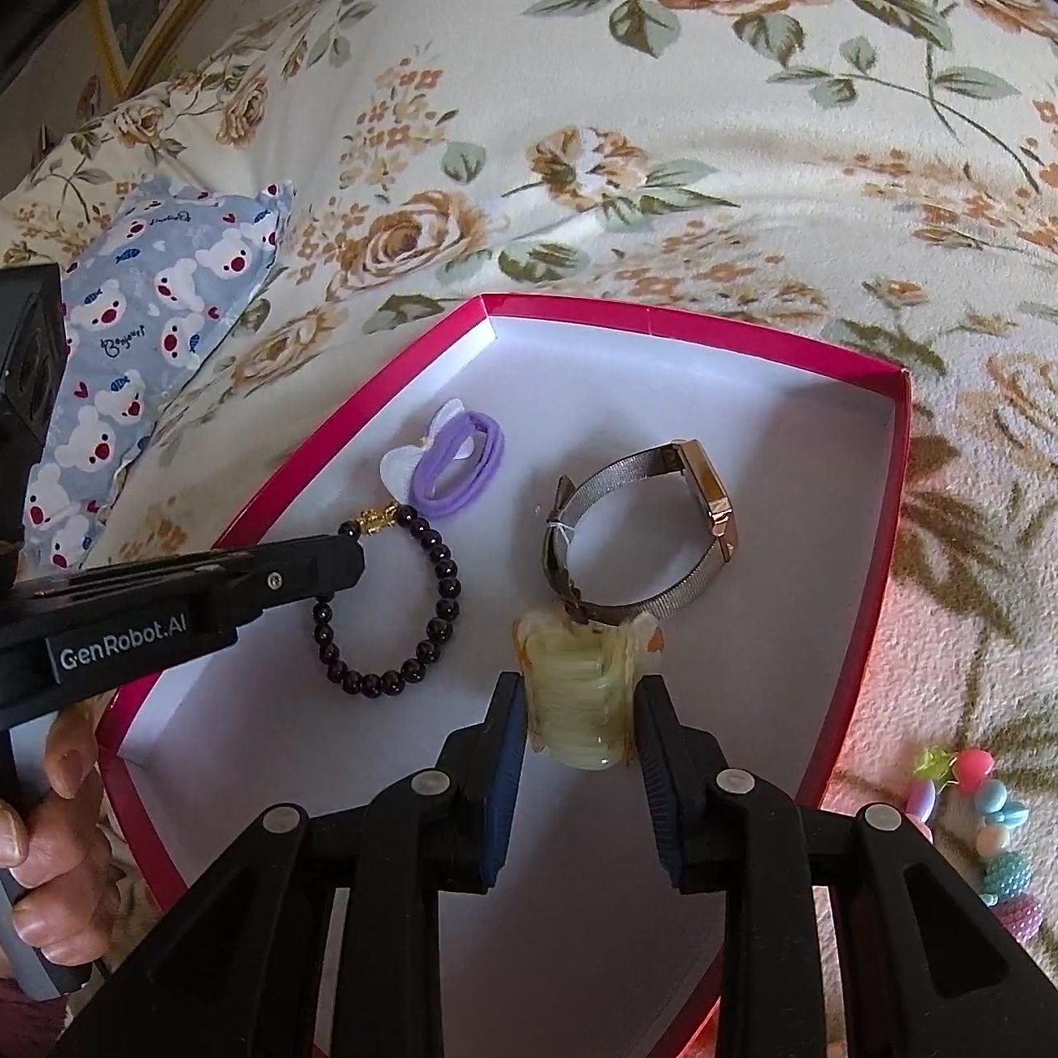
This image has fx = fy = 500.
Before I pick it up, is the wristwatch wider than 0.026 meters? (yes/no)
yes

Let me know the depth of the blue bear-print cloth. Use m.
0.386 meters

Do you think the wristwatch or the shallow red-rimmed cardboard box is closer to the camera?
the shallow red-rimmed cardboard box

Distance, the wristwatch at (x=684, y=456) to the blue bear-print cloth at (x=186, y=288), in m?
0.605 meters

